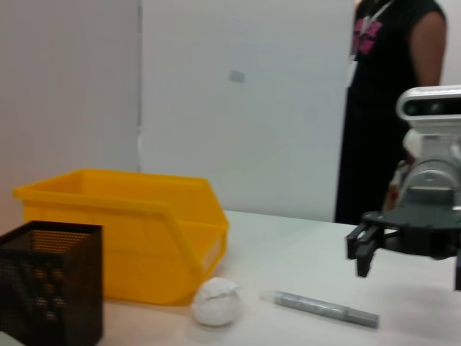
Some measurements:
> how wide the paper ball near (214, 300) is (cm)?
That'd be about 5.0 cm.
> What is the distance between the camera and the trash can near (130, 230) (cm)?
46.5 cm from the camera.
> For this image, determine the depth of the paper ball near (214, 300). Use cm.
It's about 43.6 cm away.
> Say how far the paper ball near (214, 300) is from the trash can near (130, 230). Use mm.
Straight line: 115 mm.
